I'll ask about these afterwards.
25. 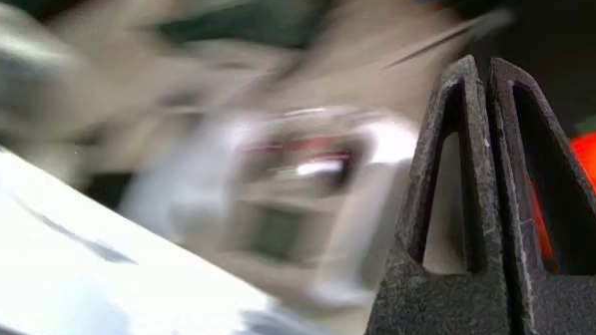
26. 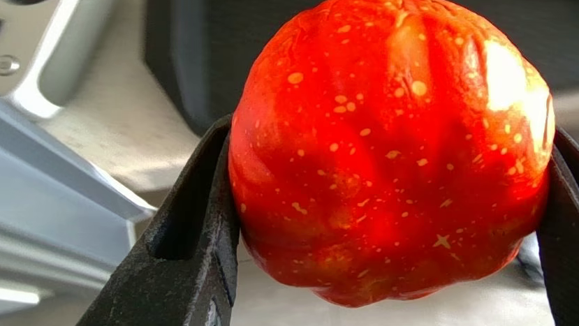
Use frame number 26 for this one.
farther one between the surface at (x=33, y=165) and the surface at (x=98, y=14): the surface at (x=98, y=14)
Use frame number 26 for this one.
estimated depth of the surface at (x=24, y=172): 12.1 in
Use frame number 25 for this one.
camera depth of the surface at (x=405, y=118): 22.4 in
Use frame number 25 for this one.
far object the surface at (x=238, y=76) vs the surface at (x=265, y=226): the surface at (x=238, y=76)
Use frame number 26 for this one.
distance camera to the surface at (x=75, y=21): 14.1 in
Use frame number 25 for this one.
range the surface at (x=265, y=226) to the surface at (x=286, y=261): 2.3 in
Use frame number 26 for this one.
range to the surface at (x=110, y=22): 16.0 in
